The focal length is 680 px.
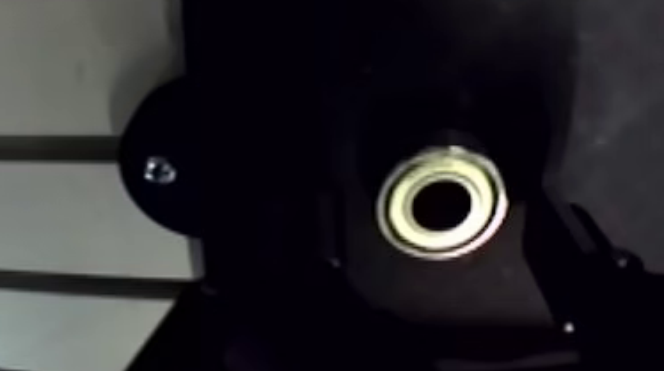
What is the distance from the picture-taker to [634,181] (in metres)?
0.186

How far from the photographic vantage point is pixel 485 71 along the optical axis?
0.548 feet

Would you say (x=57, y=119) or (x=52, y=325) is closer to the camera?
(x=57, y=119)

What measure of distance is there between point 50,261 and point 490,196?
0.135 metres

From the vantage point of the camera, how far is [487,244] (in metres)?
0.196

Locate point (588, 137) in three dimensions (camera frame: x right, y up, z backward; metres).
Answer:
(0.071, 0.013, -0.178)

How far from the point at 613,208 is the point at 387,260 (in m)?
0.069

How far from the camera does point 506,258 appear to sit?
0.200 metres

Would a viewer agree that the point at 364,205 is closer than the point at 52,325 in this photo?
Yes

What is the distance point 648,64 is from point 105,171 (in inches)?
6.01

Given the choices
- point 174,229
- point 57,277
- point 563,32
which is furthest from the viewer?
point 57,277

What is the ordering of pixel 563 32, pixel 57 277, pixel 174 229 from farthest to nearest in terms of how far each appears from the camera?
pixel 57 277 > pixel 174 229 > pixel 563 32

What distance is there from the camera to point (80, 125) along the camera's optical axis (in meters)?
0.176

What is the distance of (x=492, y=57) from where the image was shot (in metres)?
0.165

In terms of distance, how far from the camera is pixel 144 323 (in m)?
0.217

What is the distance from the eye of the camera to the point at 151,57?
167 millimetres

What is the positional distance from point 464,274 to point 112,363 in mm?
125

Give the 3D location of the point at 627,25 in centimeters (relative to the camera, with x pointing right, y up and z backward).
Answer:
(7.7, 4.0, -16.1)

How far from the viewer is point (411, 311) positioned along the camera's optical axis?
0.210 metres

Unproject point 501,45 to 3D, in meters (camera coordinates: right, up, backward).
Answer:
(0.042, 0.035, -0.164)

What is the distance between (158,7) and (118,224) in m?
0.068

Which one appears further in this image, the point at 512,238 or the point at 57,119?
the point at 512,238
